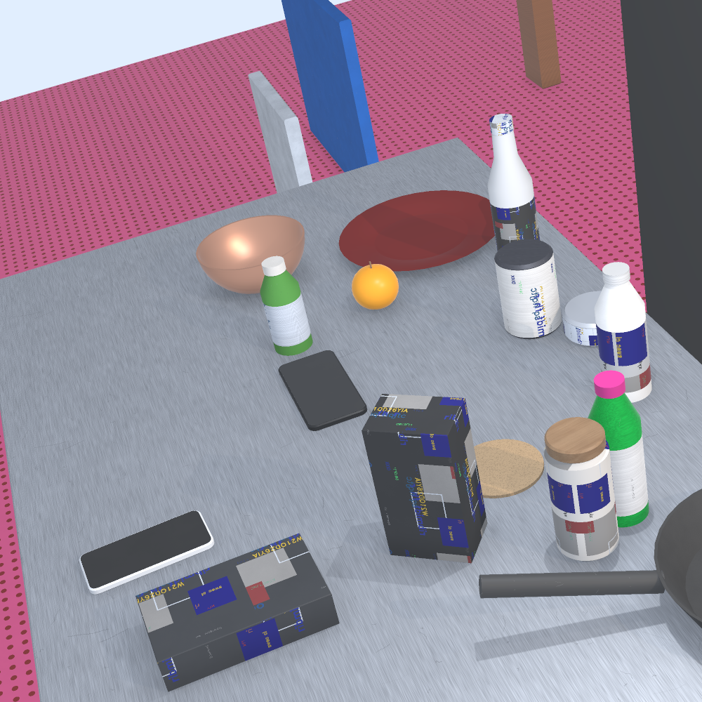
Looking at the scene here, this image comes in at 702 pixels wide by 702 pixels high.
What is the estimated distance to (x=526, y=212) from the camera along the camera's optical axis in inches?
69.78

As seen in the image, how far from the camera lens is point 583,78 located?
479.3cm

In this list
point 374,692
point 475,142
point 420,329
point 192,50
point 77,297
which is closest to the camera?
point 374,692

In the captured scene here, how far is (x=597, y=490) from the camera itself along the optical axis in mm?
1288

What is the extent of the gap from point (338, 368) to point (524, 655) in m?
0.562

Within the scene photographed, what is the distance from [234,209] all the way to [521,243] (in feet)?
2.169

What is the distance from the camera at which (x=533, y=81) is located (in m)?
4.834

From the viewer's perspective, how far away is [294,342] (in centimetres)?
176.9

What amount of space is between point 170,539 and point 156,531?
26mm

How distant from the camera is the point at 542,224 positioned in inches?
76.76

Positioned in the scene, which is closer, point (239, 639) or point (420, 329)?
point (239, 639)

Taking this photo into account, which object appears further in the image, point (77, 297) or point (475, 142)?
point (475, 142)

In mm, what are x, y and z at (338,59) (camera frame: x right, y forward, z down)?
(-39, 4030, -886)

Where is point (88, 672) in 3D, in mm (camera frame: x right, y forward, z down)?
(-266, 1346, 326)

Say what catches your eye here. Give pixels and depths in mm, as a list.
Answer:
- bowl (250,250): 2010 mm
- bottle (284,309): 1741 mm

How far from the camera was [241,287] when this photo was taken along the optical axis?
1.899 metres

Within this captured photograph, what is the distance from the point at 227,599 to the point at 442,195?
91.7 centimetres

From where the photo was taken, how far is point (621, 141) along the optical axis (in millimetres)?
4299
